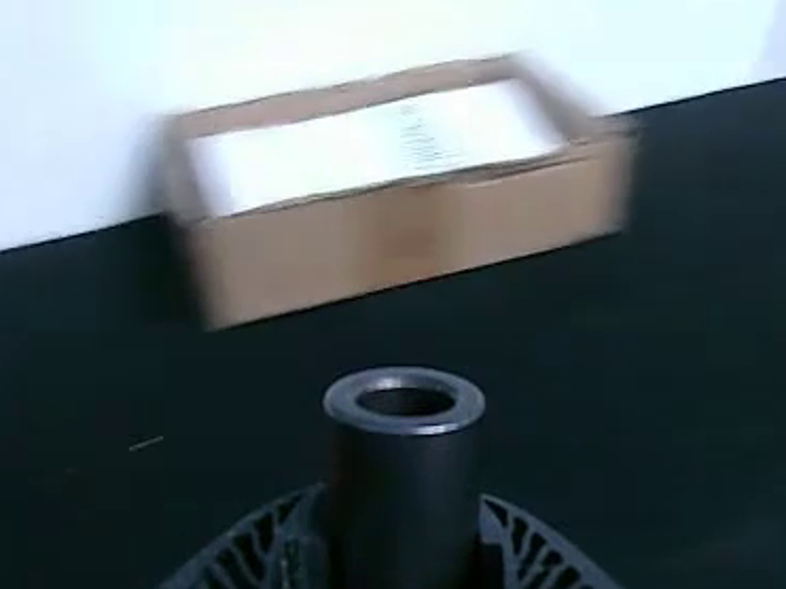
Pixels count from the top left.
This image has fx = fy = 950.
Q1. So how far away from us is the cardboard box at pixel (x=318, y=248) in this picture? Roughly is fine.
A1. around 39 centimetres

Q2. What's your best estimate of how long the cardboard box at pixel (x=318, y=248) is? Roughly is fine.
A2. around 19 centimetres

